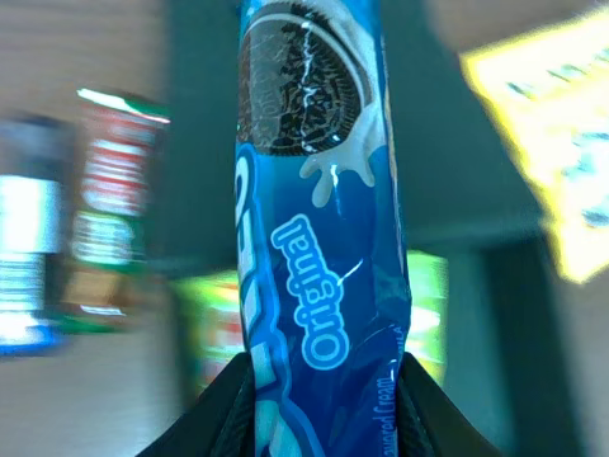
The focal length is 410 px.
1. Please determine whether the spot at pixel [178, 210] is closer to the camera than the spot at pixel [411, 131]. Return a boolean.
True
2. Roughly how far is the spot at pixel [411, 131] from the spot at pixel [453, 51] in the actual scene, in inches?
4.8
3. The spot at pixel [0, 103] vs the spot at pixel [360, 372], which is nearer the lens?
spot at pixel [360, 372]
